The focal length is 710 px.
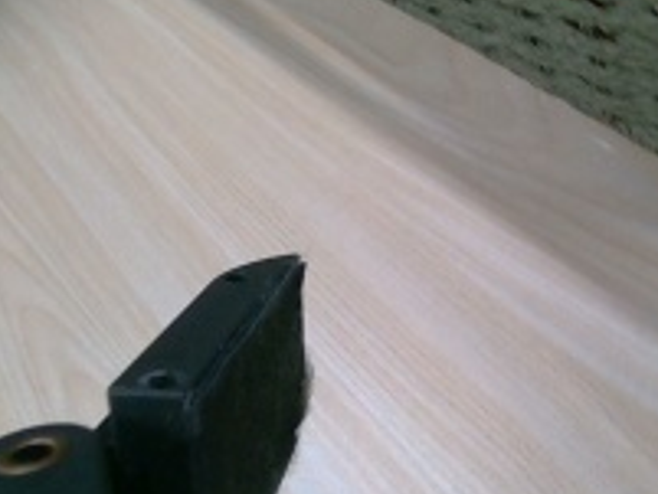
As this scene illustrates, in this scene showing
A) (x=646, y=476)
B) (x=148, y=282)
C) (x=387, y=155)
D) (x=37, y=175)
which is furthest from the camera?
(x=37, y=175)

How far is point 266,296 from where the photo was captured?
90 millimetres

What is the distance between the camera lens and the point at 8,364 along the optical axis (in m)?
0.293

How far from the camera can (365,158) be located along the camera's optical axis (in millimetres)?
248

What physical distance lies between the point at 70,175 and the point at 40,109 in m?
0.053

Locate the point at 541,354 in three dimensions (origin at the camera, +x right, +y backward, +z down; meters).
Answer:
(0.058, -0.187, 0.029)

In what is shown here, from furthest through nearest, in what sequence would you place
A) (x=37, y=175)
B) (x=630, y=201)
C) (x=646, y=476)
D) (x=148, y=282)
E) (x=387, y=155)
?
(x=37, y=175) > (x=148, y=282) > (x=387, y=155) > (x=630, y=201) > (x=646, y=476)

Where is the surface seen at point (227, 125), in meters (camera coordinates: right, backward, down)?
(-0.038, -0.290, -0.047)

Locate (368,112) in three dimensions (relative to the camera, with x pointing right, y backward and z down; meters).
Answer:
(0.015, -0.256, -0.048)

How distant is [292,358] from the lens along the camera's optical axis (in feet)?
0.312

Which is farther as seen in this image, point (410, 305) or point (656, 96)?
point (410, 305)

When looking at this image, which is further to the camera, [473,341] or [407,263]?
[407,263]

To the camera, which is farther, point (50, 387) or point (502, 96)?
point (50, 387)

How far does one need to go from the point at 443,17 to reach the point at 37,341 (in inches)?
7.57

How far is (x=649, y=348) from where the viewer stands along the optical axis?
17.2 cm

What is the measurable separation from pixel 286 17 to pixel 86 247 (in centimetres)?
12.1

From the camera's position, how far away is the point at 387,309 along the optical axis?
218mm

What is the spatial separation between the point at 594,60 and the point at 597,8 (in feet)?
0.073

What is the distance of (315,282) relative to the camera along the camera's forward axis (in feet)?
0.775

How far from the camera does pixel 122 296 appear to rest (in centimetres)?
27.9

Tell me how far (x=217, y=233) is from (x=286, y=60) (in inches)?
2.99

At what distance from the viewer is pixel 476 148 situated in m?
0.226
